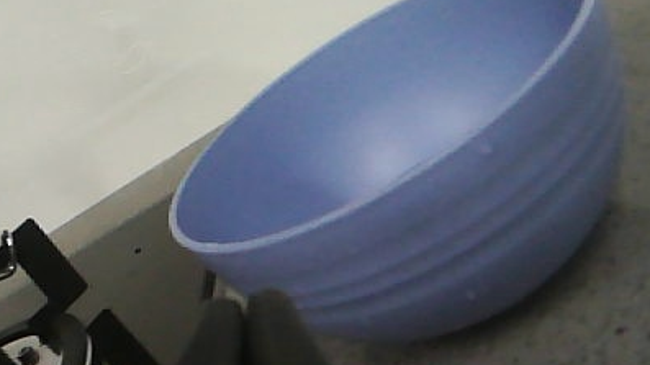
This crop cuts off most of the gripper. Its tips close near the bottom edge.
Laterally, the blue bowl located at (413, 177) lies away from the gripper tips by 3.8cm to the right.
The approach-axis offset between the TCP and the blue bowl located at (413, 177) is 6.9cm.
